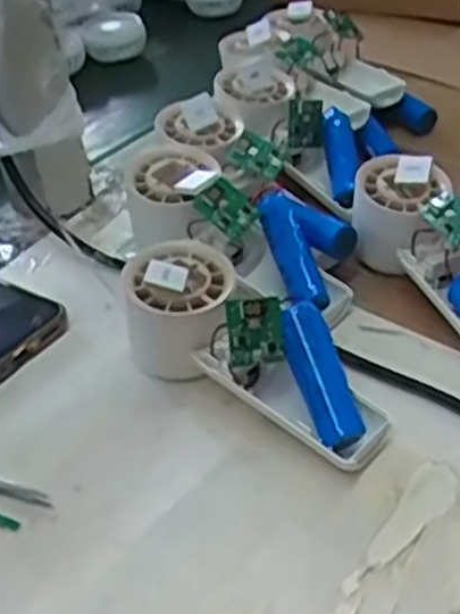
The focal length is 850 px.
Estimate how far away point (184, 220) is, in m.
0.482
